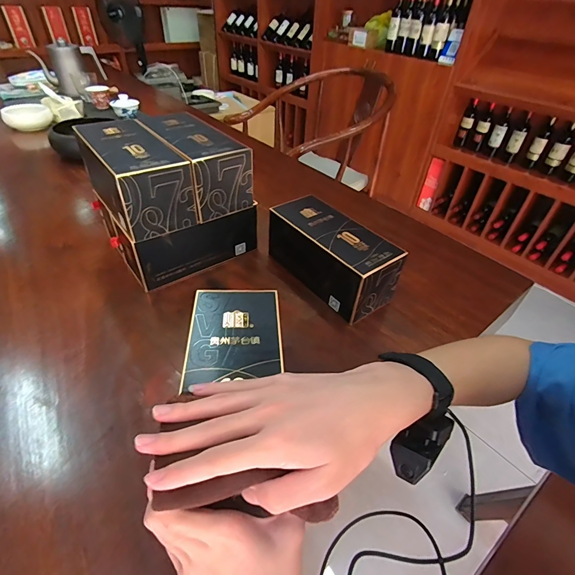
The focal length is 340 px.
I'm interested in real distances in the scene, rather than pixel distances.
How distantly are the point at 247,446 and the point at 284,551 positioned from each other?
0.335 feet

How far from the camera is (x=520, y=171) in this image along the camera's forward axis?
215.4 cm

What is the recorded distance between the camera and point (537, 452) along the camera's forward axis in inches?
14.98

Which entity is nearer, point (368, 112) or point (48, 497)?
point (48, 497)

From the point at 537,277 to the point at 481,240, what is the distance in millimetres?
417

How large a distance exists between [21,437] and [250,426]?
0.874 ft

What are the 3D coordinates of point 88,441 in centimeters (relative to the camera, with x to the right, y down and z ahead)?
(-20.3, 15.7, 34.3)

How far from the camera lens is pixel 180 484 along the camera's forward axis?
0.220 m

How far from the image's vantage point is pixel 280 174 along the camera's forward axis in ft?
2.749

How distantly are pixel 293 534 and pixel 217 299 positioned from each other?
0.230 meters

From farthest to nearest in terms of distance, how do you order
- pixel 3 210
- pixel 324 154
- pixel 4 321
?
1. pixel 324 154
2. pixel 3 210
3. pixel 4 321

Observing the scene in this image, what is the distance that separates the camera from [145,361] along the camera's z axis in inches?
16.75

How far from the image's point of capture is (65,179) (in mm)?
835

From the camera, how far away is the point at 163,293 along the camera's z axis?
0.518 meters

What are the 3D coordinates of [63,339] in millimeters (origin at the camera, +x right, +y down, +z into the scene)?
(-290, 67, 437)

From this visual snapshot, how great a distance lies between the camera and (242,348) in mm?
332

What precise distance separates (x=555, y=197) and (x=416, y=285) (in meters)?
2.108

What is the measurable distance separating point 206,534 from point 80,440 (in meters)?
0.186

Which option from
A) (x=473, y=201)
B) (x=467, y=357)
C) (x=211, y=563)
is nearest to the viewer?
(x=211, y=563)

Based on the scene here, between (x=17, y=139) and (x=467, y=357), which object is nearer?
(x=467, y=357)

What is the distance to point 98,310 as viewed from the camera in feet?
1.587

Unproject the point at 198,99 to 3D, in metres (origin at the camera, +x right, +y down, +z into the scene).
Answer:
(-0.513, -1.083, 1.935)

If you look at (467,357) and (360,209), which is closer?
(467,357)
